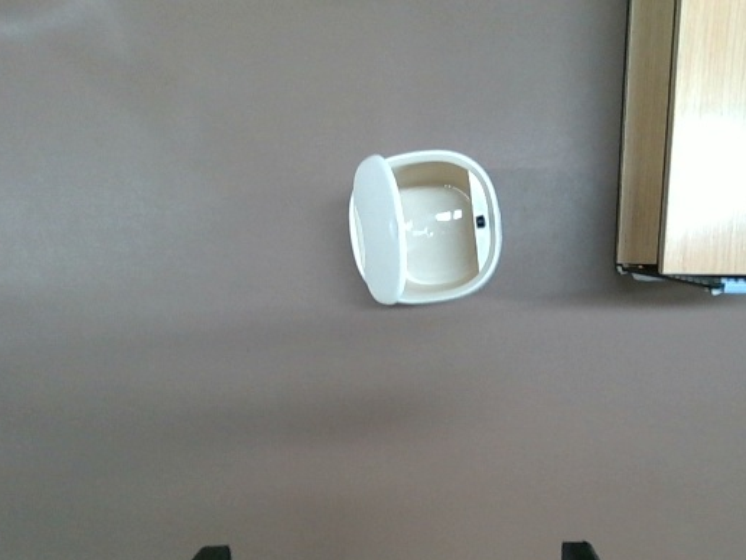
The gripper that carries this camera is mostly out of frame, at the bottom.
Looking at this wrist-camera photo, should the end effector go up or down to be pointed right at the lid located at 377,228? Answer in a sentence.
Go up.
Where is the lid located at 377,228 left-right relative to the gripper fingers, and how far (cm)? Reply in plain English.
4.1 cm to the left to line up with the lid located at 377,228.
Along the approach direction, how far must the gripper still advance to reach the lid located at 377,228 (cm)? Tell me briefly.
Close to 31.3 cm.
